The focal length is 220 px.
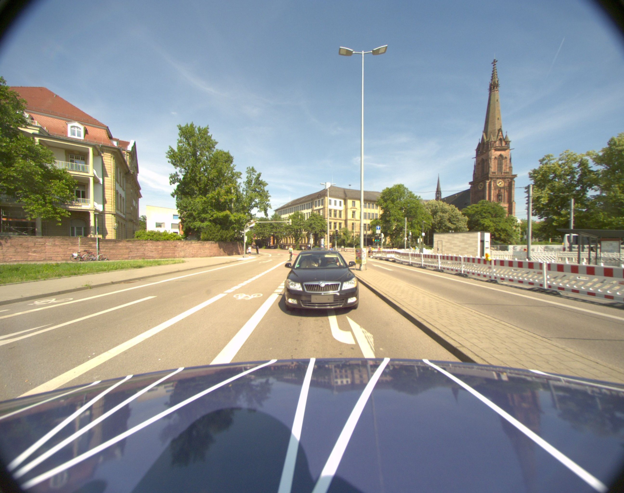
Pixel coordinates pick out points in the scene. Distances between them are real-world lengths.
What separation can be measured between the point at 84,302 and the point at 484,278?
634 inches

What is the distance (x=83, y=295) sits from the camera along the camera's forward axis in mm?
8333

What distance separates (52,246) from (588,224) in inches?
2823

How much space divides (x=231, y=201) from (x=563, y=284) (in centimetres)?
3446

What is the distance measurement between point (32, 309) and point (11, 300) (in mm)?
1346

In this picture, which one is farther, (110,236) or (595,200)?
(595,200)

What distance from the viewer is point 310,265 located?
23.2 ft

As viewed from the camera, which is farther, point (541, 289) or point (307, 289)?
point (541, 289)

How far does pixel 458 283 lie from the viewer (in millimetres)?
10152

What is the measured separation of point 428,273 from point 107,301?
15399 mm

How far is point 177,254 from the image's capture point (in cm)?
2721

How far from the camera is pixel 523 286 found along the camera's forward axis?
27.9ft

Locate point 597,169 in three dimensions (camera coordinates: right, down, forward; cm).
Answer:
(5477, -1527, 4217)

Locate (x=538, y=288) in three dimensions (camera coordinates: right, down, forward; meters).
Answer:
(8.16, 1.45, 7.95)

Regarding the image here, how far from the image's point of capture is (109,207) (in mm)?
31082

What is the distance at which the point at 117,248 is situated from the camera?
74.1 feet

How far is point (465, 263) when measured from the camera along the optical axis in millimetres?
11801

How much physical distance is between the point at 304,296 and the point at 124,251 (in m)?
26.9

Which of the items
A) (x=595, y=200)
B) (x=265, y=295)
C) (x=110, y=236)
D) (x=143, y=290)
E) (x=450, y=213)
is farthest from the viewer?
(x=450, y=213)

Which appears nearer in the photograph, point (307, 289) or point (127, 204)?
point (307, 289)

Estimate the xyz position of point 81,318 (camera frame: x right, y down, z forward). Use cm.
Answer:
(-583, 174, 551)

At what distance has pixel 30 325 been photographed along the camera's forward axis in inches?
200

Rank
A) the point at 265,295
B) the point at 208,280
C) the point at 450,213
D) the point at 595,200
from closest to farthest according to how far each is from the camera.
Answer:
the point at 265,295
the point at 208,280
the point at 595,200
the point at 450,213
